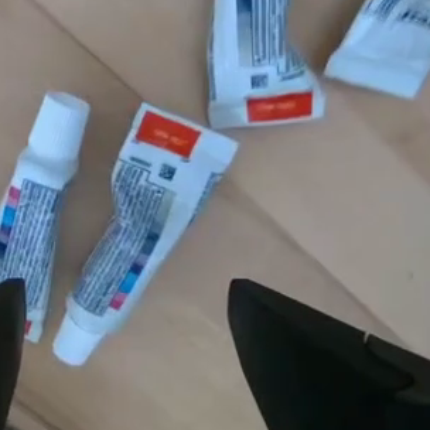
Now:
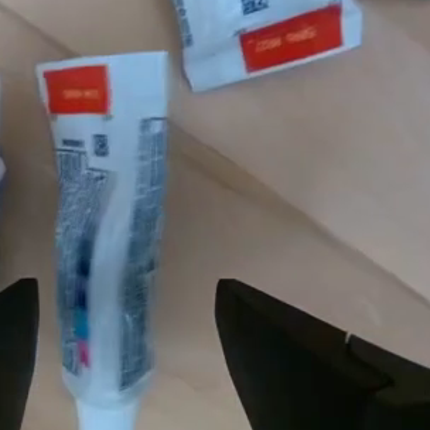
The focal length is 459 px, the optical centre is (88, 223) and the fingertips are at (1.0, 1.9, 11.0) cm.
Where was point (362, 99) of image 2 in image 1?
[321, 150]
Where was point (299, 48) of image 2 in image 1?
[283, 113]
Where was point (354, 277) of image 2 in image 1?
[297, 266]
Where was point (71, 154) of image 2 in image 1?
[134, 168]
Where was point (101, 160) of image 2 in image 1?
[162, 181]
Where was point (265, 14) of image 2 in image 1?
[265, 90]
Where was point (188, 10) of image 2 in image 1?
[216, 78]
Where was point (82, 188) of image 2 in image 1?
[141, 195]
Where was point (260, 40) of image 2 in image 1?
[260, 104]
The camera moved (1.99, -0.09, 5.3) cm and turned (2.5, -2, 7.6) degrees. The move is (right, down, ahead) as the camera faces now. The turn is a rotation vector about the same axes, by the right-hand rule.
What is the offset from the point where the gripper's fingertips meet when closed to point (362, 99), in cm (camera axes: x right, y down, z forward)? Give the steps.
Same point in image 1: (321, 150)
Lens distortion: small
Corrected for the turn = (321, 150) rotated by (-2.5, 2, -7.6) degrees = (329, 138)
Shift in y = 138 - 99 = 39 px
Pixels from centre = 138 - 223 = -85 px
Depth = (focal length × move down - pixels from centre × move ahead) / shift = (459 × (-0.09) - (-85) × 5.3) / 39 = (-41.31 - (-450.5)) / 39 = 409.19 / 39 = 10.5 cm
Right of the camera = (x - centre x) × depth / focal length = (362 - 88) × 10.5 / 459 = 6.3 cm
Down from the camera = (y - centre y) × depth / focal length = (99 - 223) × 10.5 / 459 = -2.8 cm
From the fingertips = (right, down, depth) - fingertips = (6.3, -2.8, 10.5) - (1.0, 1.9, 11.0) = (5.3, -4.7, -0.5) cm
Between the fingers? no
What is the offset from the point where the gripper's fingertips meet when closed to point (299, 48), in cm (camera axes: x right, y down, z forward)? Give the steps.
Same point in image 1: (283, 113)
Lens distortion: small
Corrected for the turn = (283, 113) rotated by (-2.5, 2, -7.6) degrees = (285, 107)
Shift in y = 107 - 48 = 59 px
Pixels from centre = 107 - 223 = -116 px
Depth = (focal length × move down - pixels from centre × move ahead) / shift = (459 × (-0.09) - (-116) × 5.3) / 59 = (-41.31 - (-614.8)) / 59 = 573.49 / 59 = 9.7 cm
Right of the camera = (x - centre x) × depth / focal length = (299 - 88) × 9.7 / 459 = 4.5 cm
Down from the camera = (y - centre y) × depth / focal length = (48 - 223) × 9.7 / 459 = -3.7 cm
From the fingertips = (right, down, depth) - fingertips = (4.5, -3.7, 9.7) - (1.0, 1.9, 11.0) = (3.5, -5.6, -1.3) cm
Between the fingers? no
